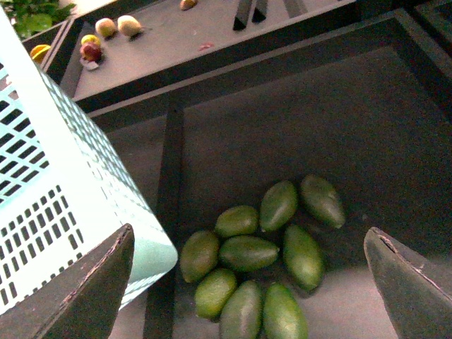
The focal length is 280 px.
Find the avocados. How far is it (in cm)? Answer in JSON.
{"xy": [246, 251], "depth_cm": 45.0}
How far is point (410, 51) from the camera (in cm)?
59.0
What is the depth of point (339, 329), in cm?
38.2
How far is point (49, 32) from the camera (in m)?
1.460
